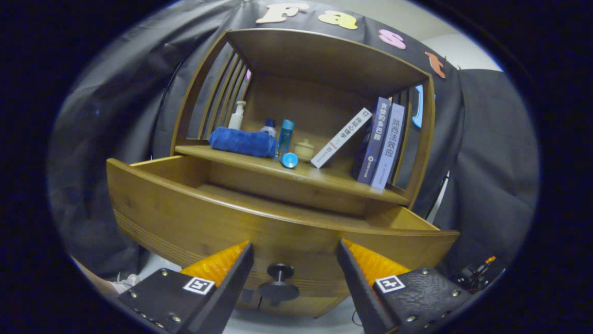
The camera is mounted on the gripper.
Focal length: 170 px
Between the white pump bottle at pixel 237,115 and the wooden drawer at pixel 211,214, the one lying at greater depth is the white pump bottle.
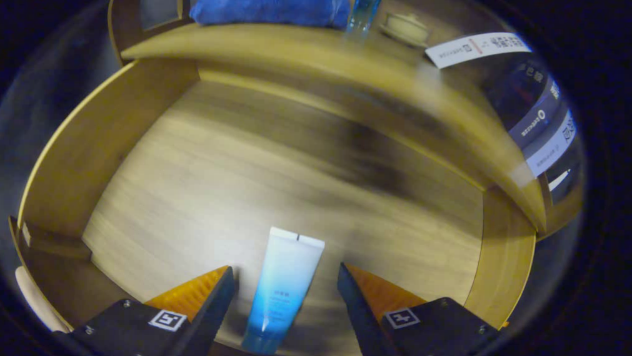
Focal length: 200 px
Between the point at 225,198 and the point at 435,184, the one lying at greater depth is the point at 435,184.
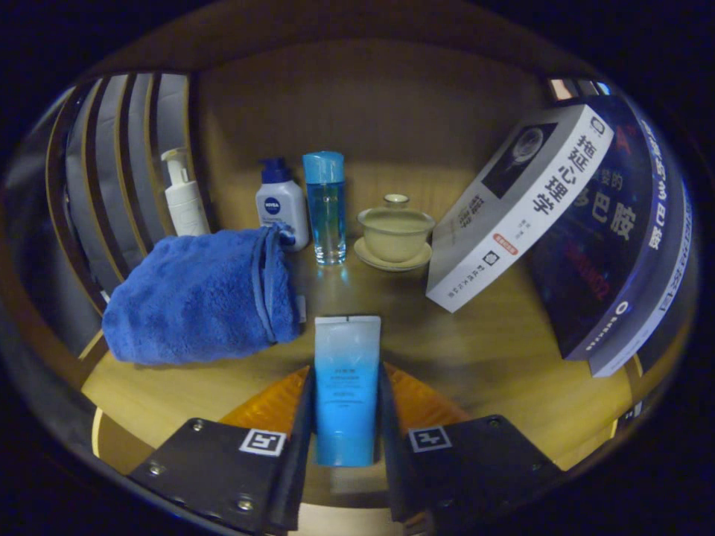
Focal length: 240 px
Between the blue tube at pixel 347,388 and the point at 465,358, the one lying at greater depth is the point at 465,358.
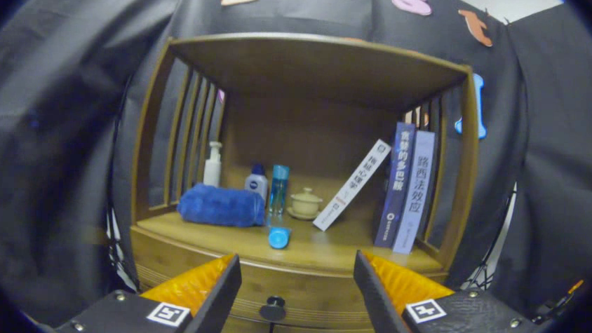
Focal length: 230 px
Between the shut drawer at pixel 294,289 and the white pump bottle at pixel 213,165, the one lying at greater depth is the white pump bottle.
